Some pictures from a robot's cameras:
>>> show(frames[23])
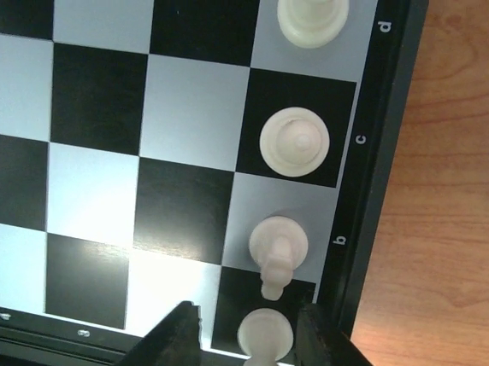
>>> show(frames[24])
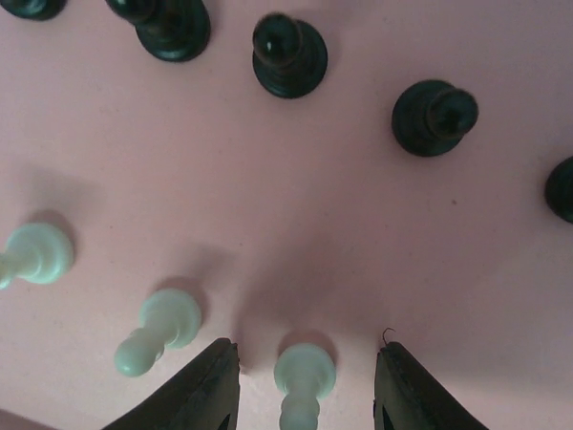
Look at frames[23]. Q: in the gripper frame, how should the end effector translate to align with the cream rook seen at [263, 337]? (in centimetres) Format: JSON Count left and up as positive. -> {"left_cm": -0.4, "up_cm": -1.3}
